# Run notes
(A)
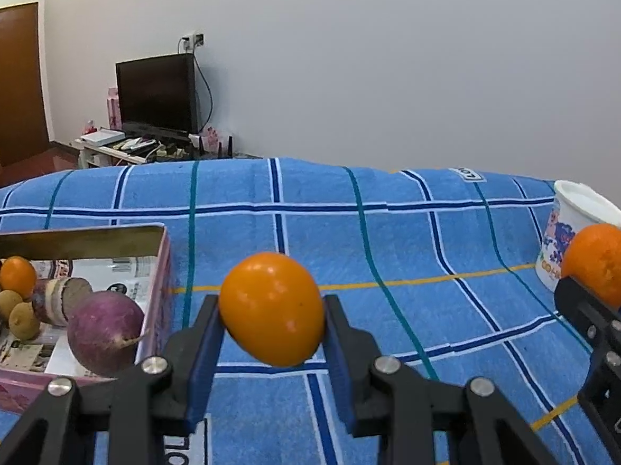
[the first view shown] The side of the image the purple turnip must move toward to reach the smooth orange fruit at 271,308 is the right.
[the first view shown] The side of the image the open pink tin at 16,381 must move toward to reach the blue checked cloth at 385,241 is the right.
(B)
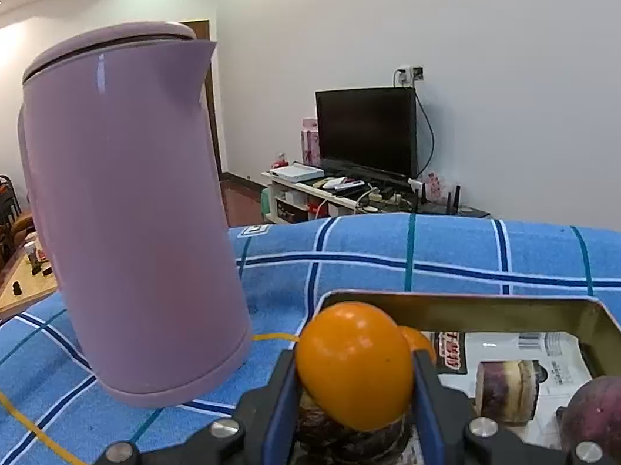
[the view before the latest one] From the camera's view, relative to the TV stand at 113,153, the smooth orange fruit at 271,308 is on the right.
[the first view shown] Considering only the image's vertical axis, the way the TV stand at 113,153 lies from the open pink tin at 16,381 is up.
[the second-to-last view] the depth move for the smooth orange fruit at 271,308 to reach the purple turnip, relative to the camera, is farther
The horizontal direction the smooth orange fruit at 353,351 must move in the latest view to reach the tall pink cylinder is left.
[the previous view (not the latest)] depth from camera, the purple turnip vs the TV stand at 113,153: closer
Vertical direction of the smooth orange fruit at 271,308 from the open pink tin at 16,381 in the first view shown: up
